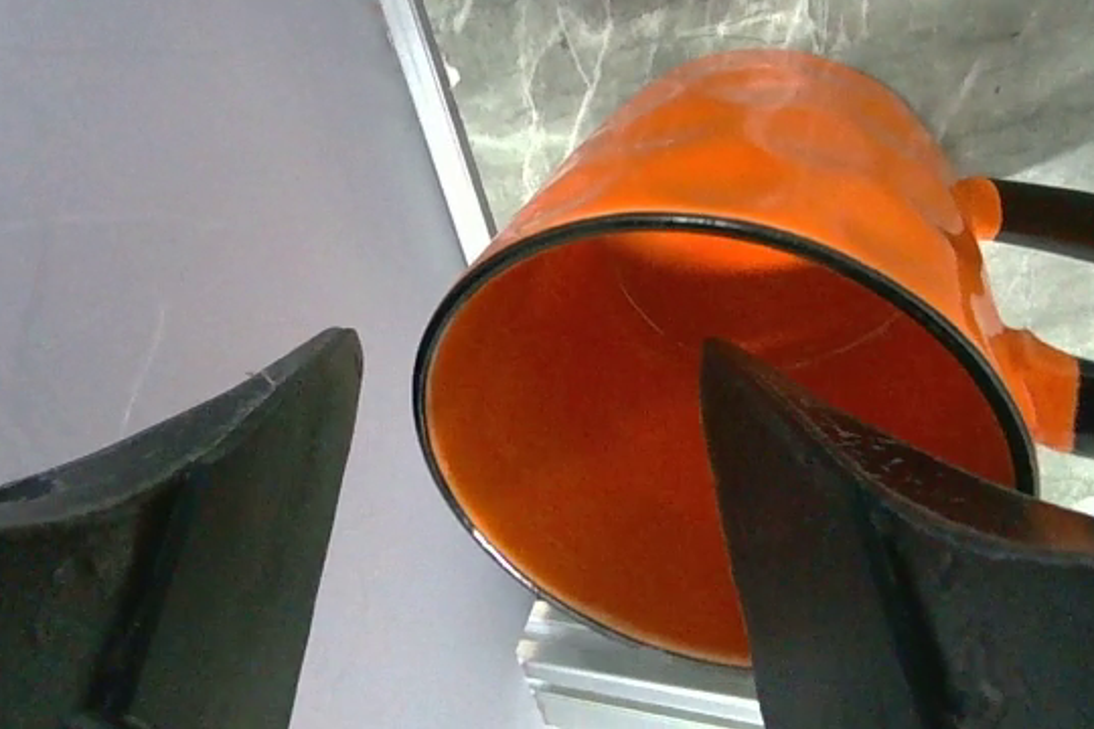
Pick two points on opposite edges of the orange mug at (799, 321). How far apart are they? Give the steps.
Actual size ≈ 11.9 cm
Opposite edges: (446, 496), (1068, 190)
Size in the image = √((1068 - 446)² + (496 - 190)²) = 693 px
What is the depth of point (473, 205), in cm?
22.0
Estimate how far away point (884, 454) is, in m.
0.088
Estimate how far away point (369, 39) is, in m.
0.225
